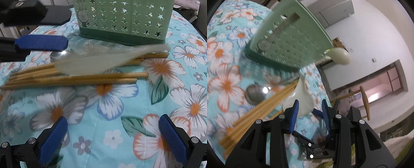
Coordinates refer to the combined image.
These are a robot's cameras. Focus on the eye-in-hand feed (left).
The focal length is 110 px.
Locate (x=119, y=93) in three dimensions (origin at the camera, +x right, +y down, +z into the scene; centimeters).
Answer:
(1.8, 1.0, 12.6)

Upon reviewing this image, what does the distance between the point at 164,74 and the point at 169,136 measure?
85 mm

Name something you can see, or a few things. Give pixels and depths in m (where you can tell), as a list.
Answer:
- round table (206, 129)
- green star-holed holder (119, 10): 0.146 m
- translucent white spoon (105, 60)

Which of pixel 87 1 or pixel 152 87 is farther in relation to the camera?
pixel 87 1

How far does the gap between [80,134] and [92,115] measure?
0.079ft

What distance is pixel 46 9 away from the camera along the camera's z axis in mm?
84

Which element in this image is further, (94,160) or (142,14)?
(142,14)

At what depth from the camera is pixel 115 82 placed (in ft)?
0.436

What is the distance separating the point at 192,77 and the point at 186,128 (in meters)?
0.078

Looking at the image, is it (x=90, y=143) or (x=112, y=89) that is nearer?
(x=90, y=143)

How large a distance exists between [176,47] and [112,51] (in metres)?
0.121

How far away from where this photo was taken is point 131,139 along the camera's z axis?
0.092 metres

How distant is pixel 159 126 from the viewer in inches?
3.74

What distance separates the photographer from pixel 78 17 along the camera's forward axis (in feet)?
0.636

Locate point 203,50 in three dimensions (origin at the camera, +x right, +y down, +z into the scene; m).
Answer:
(0.202, -0.071, 0.155)

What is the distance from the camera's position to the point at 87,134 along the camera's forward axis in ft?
0.327

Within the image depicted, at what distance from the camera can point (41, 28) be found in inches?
12.33

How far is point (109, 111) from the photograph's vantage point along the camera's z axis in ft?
0.370
